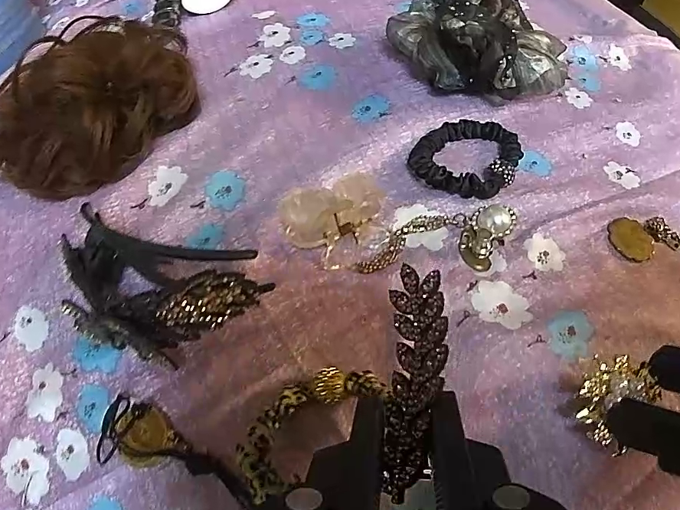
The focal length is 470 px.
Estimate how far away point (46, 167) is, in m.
0.185
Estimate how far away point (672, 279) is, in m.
0.198
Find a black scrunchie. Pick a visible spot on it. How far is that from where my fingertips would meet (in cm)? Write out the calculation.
Where the fingertips would meet: at (407, 407), depth ≈ 13.1 cm
Black scrunchie: at (439, 178), depth ≈ 21.1 cm
Ahead = object depth − fingertip depth = 21.1 − 13.1 = 8.0 cm
Right of the fingertips ≈ 1.4 cm
Down from the fingertips ≈ -8.4 cm
Total distance = √(ahead² + right² + down²) = √(8.0² + 1.4² + (-8.4)²) = 11.7 cm
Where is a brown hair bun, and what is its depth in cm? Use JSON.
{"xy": [76, 116], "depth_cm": 17.6}
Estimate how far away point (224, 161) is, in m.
0.221
